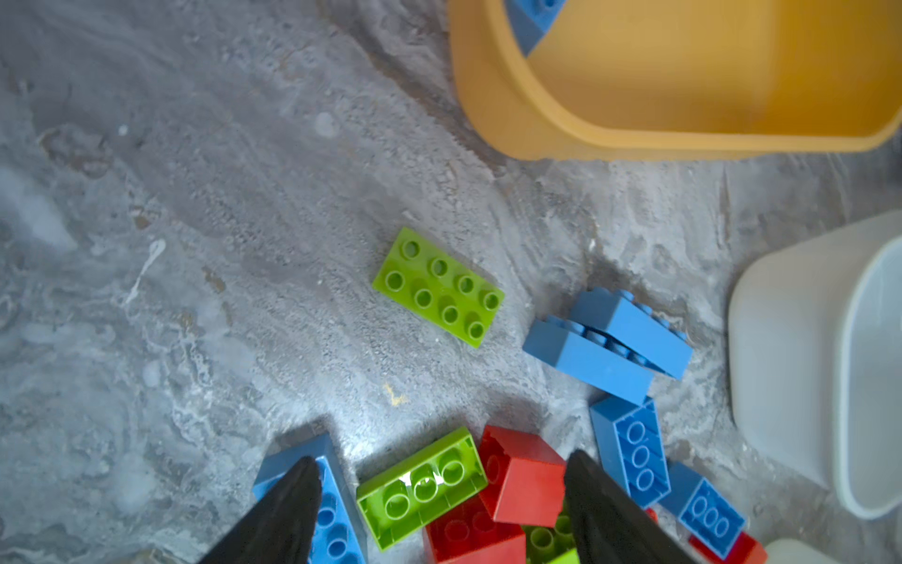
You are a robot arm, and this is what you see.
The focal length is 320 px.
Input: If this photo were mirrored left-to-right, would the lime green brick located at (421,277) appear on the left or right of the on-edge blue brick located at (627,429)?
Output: right
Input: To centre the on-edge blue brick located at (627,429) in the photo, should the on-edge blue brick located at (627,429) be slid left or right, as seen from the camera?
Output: left
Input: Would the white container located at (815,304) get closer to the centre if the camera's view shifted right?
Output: yes
